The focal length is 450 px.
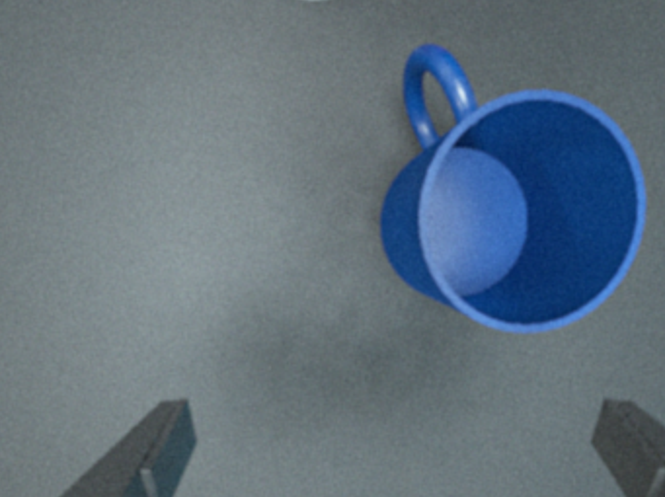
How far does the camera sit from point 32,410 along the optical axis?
10.05 inches

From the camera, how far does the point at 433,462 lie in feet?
0.874

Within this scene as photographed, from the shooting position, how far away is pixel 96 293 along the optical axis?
10.11 inches

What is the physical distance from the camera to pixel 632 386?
272 mm

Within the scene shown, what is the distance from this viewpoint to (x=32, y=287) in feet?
0.837

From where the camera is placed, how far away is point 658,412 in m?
0.274

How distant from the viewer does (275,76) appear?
26.1cm

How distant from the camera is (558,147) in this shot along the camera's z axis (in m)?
0.206
